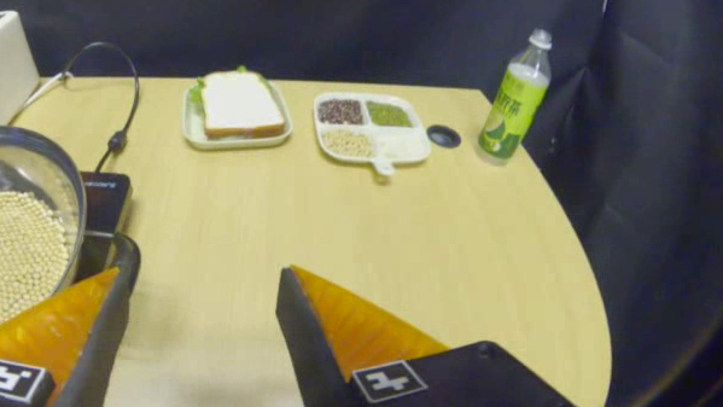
Q: Which is the more distant of the point at column 509, row 283 and the point at column 18, row 219?
A: The point at column 509, row 283 is the more distant one.
Q: 71 millimetres — is the point at column 73, row 323 closer than that to the camera? (yes/no)
A: no
Q: what's the real distance the point at column 167, row 89 to the point at column 406, row 255
[millimetres]
A: Around 475 millimetres, point to point.
